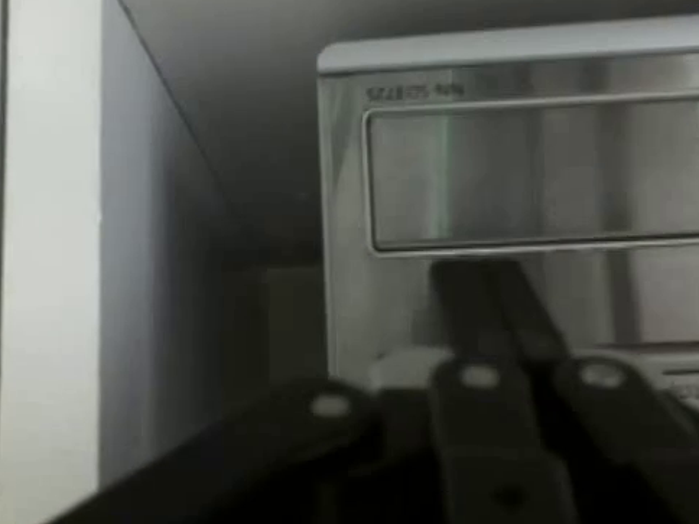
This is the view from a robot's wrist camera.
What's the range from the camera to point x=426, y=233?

Around 208 mm

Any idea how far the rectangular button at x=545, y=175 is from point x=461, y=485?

Around 118 mm

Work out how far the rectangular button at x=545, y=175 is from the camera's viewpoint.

Around 209 mm

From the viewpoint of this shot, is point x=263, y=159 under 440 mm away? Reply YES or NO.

YES

